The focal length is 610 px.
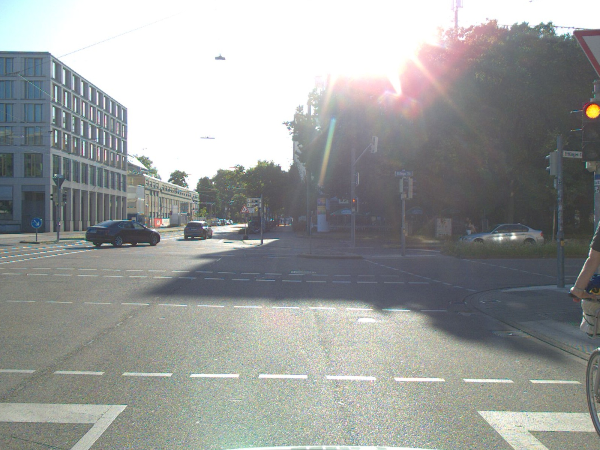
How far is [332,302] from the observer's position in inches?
476

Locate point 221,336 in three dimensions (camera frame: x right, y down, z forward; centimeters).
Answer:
(-109, 147, 839)

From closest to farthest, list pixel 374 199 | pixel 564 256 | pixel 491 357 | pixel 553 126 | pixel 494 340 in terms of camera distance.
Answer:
pixel 491 357
pixel 494 340
pixel 564 256
pixel 553 126
pixel 374 199

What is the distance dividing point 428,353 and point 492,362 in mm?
822

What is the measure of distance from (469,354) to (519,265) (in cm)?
1459

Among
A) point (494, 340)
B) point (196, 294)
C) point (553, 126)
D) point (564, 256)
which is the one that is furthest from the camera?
point (553, 126)

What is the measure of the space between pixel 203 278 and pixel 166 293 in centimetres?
342

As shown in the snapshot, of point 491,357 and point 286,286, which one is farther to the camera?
point 286,286

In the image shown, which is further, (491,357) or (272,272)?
(272,272)

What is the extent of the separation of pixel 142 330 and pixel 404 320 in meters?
4.24

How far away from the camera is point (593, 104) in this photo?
8.43m

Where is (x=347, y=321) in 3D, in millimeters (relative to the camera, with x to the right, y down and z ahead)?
(776, 1491, 9860)

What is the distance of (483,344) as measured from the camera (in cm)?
810

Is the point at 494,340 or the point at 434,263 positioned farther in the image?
the point at 434,263

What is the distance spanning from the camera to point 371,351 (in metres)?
7.54

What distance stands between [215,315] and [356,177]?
118 feet

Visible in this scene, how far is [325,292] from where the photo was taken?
549 inches

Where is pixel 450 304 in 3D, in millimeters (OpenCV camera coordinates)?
(3021, 1522, 12087)

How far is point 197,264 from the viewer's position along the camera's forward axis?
20592mm

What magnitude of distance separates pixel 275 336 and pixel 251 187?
71460 mm

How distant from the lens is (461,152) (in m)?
42.4

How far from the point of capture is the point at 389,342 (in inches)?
323

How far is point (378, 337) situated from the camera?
849 cm
